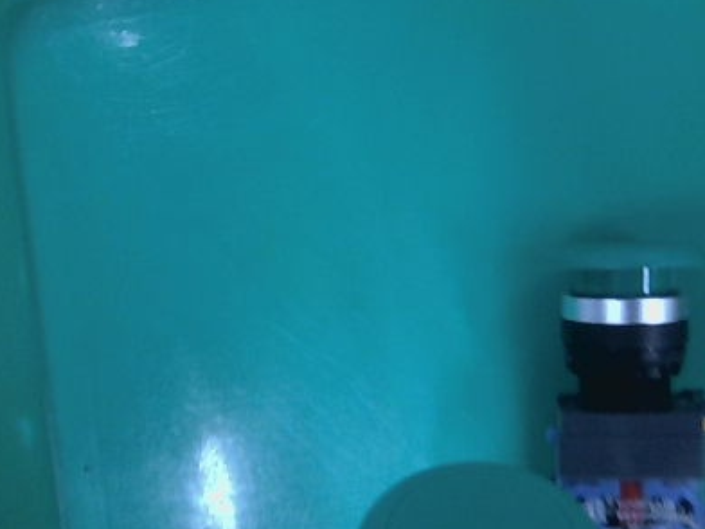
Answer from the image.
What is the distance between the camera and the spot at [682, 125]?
Around 21.2 centimetres.
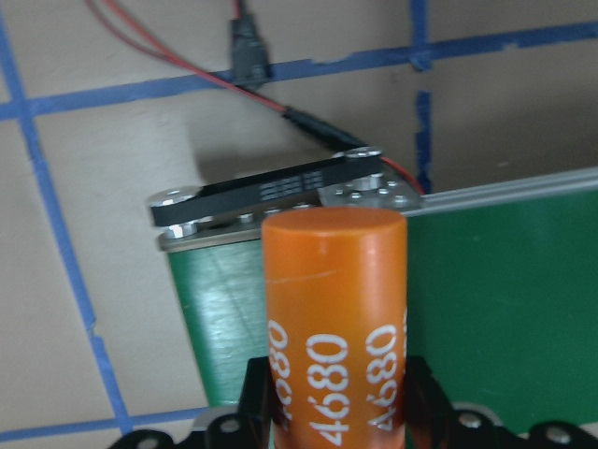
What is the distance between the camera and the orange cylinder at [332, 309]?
Around 12.3 centimetres.
